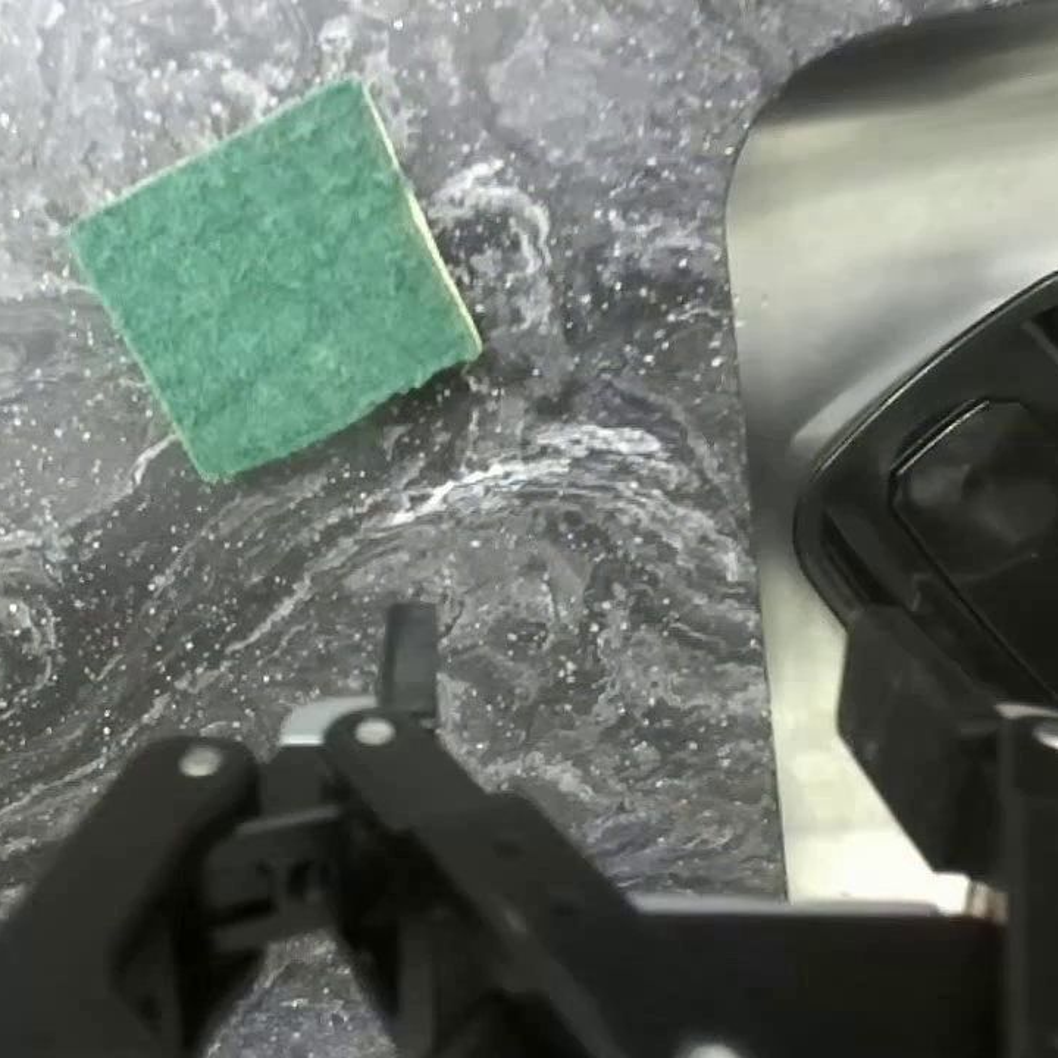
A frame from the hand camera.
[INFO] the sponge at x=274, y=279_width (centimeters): 8
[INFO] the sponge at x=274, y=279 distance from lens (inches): 10
